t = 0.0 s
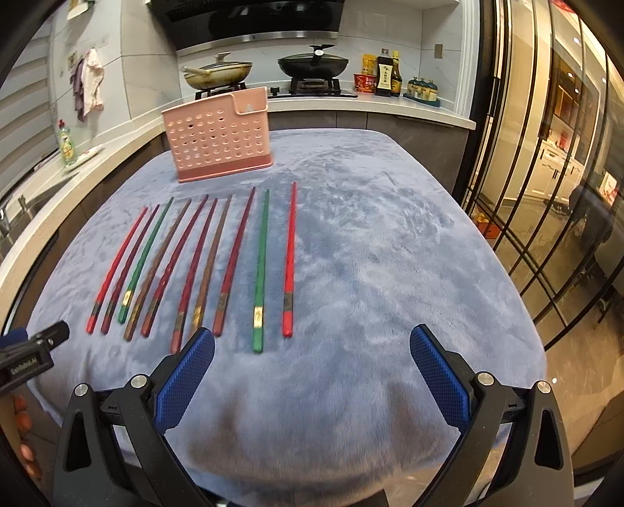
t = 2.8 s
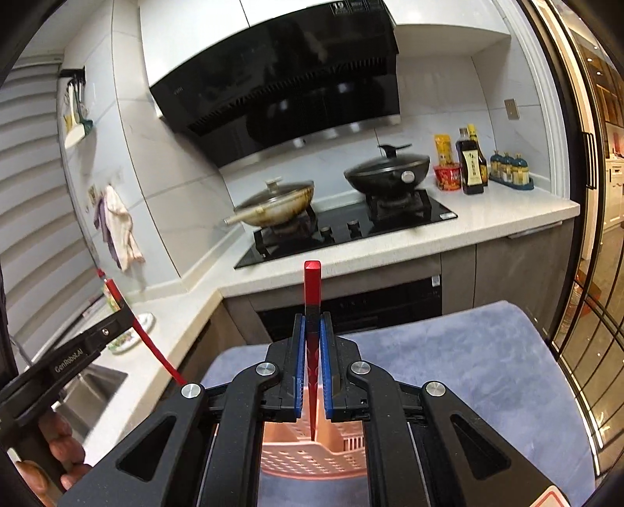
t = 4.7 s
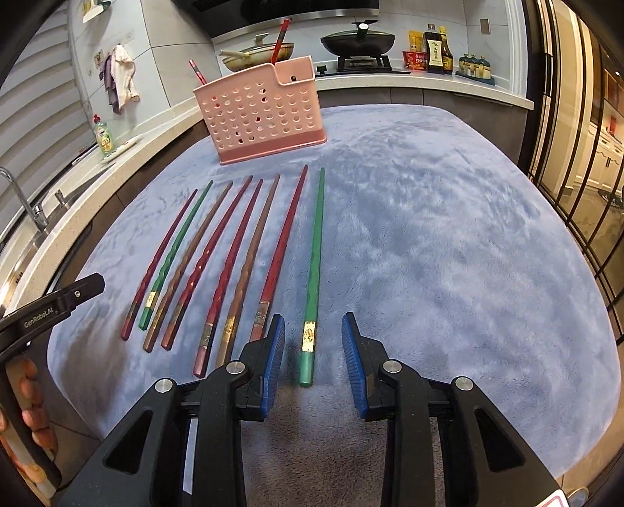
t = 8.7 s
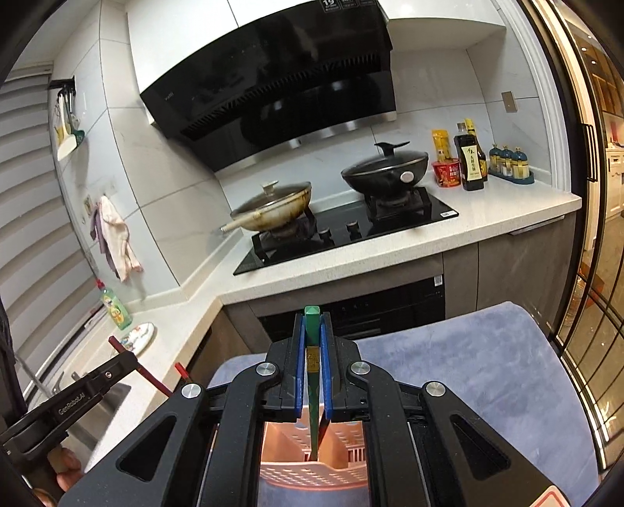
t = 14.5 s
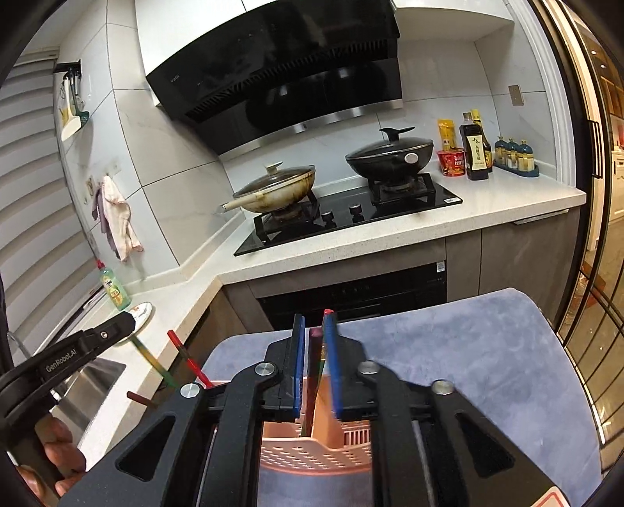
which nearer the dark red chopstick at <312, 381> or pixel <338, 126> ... the dark red chopstick at <312, 381>
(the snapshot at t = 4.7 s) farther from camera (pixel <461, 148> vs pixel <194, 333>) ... pixel <461, 148>
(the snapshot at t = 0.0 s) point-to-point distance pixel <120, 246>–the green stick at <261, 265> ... 228 mm
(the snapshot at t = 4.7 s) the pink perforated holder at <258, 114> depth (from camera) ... 301 mm
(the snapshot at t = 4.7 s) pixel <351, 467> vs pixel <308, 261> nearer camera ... pixel <351, 467>
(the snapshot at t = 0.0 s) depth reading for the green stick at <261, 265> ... 228 mm
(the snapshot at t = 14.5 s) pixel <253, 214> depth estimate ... 1215 mm
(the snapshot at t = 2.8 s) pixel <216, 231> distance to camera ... 1020 mm
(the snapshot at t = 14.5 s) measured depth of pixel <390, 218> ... 663 mm
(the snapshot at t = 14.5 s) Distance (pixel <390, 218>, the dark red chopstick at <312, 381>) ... 592 mm
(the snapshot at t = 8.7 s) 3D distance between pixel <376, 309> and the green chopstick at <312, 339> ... 623 mm
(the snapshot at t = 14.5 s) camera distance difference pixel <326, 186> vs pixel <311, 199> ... 148 mm
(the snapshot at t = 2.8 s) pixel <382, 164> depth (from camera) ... 716 mm
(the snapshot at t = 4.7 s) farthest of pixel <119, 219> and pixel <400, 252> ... pixel <119, 219>
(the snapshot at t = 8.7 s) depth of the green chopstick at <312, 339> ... 110 mm
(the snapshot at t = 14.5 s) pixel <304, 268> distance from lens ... 670 mm
